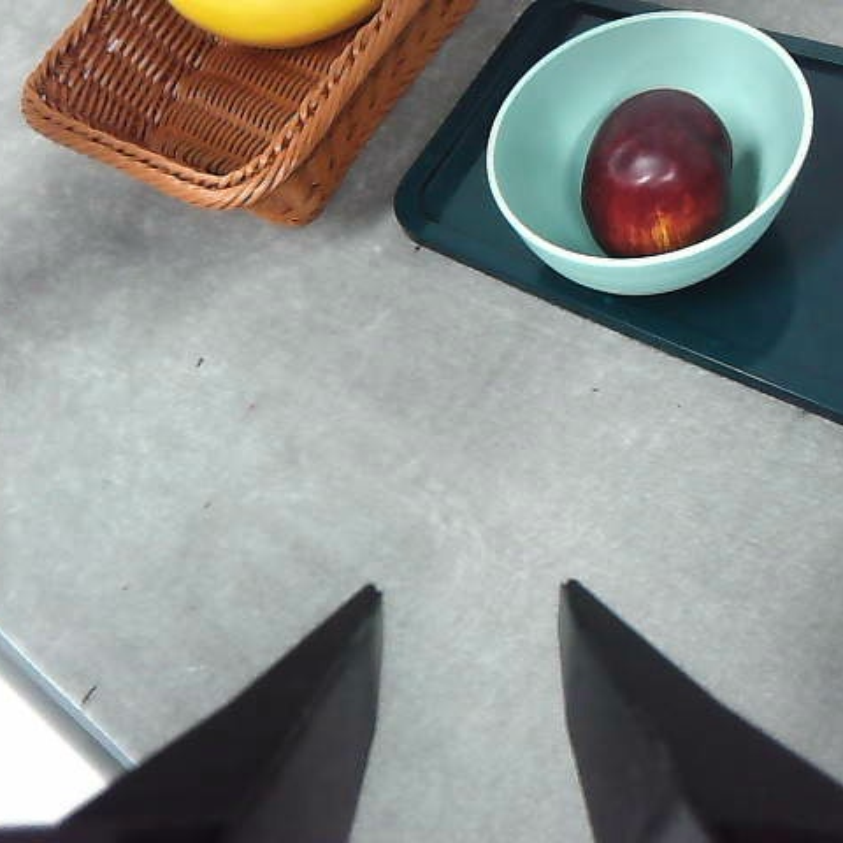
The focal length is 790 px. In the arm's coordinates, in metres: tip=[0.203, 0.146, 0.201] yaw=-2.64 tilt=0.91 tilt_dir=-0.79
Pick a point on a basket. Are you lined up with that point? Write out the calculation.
Basket: pixel (220, 123)
Going straight down, the gripper lands at: (633, 739)
Offset right in the image: about -0.195 m
Offset up in the image: about 0.322 m
Image right, in the arm's axes = (cos(yaw), sin(yaw)) = (cos(-2.64), sin(-2.64)) = (-0.877, -0.481)
Image up, in the arm's axes = (-sin(yaw), cos(yaw)) = (0.481, -0.877)
Move = offset right * image right + offset up * image up = -0.195 * (-0.877, -0.481) + 0.322 * (0.481, -0.877) = (0.326, -0.189) m
Target = tip + move = (0.203, 0.146) + (0.326, -0.189) = (0.529, -0.043) m
Distance to move = sqrt(0.326^2 + (-0.189)^2) = 0.377 m
Lined up (within 0.02 m)? 0.377 >= 0.02, so no
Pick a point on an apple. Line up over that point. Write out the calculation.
Apple: pixel (657, 158)
Going straight down, the gripper lands at: (633, 739)
Offset right in the image: about 0.035 m
Offset up in the image: about 0.192 m
Image right, in the arm's axes = (cos(yaw), sin(yaw)) = (cos(-2.64), sin(-2.64)) = (-0.877, -0.481)
Image up, in the arm's axes = (-sin(yaw), cos(yaw)) = (0.481, -0.877)
Move = offset right * image right + offset up * image up = 0.035 * (-0.877, -0.481) + 0.192 * (0.481, -0.877) = (0.062, -0.185) m
Target = tip + move = (0.203, 0.146) + (0.062, -0.185) = (0.265, -0.039) m
Distance to move = sqrt(0.062^2 + (-0.185)^2) = 0.195 m
Lined up before the move (within 0.02 m)? 0.195 >= 0.02, so no
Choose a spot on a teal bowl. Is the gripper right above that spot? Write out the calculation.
Teal bowl: pixel (712, 57)
Going straight down, the gripper lands at: (633, 739)
Offset right in the image: about 0.062 m
Offset up in the image: about 0.246 m
Image right, in the arm's axes = (cos(yaw), sin(yaw)) = (cos(-2.64), sin(-2.64)) = (-0.877, -0.481)
Image up, in the arm's axes = (-sin(yaw), cos(yaw)) = (0.481, -0.877)
Move = offset right * image right + offset up * image up = 0.062 * (-0.877, -0.481) + 0.246 * (0.481, -0.877) = (0.064, -0.246) m
Target = tip + move = (0.203, 0.146) + (0.064, -0.246) = (0.267, -0.100) m
Distance to move = sqrt(0.064^2 + (-0.246)^2) = 0.254 m
Lined up (within 0.02 m)? 0.254 >= 0.02, so no
